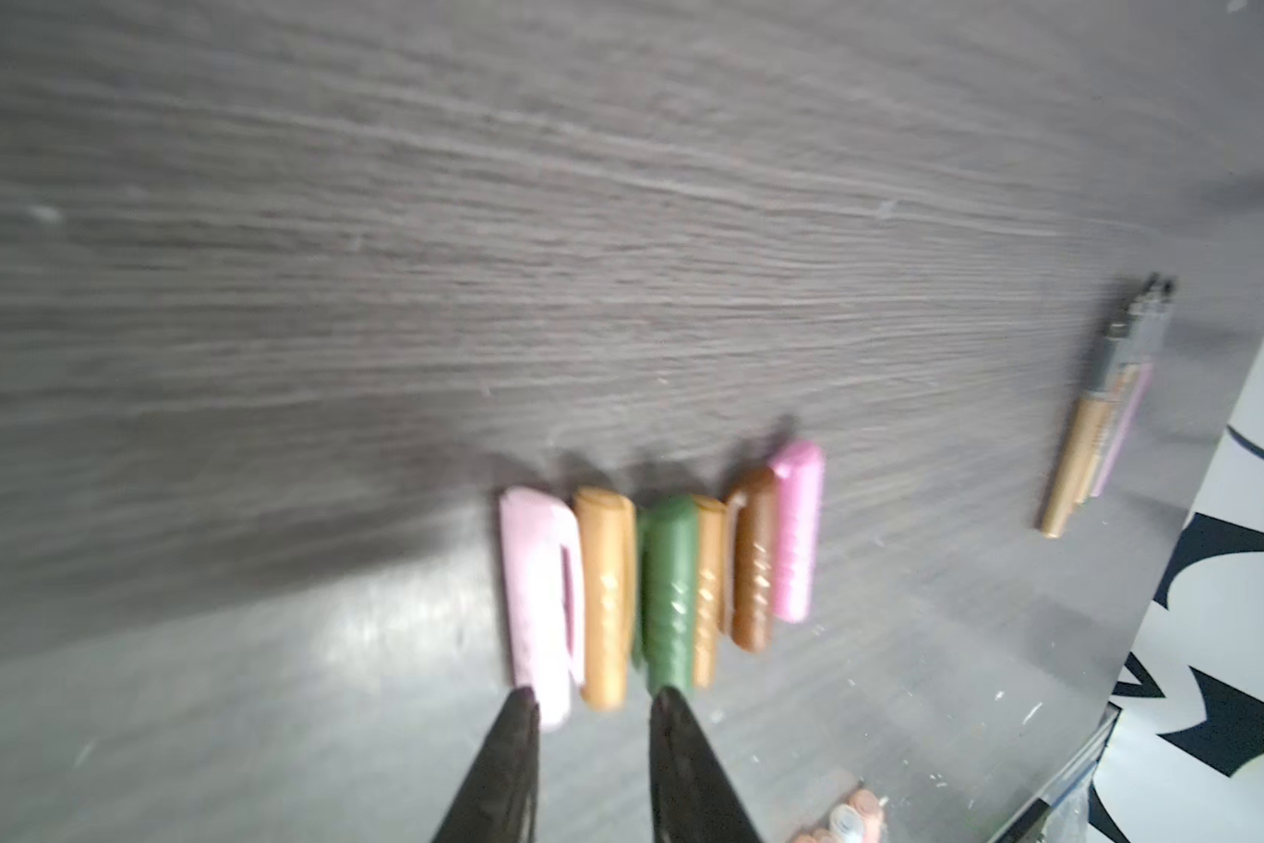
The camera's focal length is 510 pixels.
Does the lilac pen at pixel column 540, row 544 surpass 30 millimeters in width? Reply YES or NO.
NO
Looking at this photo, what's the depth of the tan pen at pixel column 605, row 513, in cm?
11.8
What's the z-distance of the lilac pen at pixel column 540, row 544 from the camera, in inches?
4.4
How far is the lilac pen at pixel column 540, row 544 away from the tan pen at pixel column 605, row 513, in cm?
1.7
